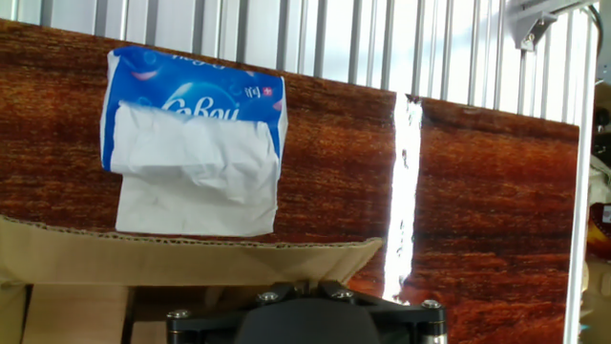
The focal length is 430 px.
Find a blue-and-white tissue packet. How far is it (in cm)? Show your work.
Position in the image: (194, 123)
Opposite edges: (101, 135), (281, 156)
Size in pixels = √((281 - 101)² + (156 - 135)²) = 181 px
Physical size ≈ 14.1 cm
Depth = focal length · physical size / size in pixels = 430 · 14.1 / 181 = 33.5 cm
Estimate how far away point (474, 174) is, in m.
0.523
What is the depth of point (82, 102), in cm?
35.9
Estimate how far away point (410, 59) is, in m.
0.485
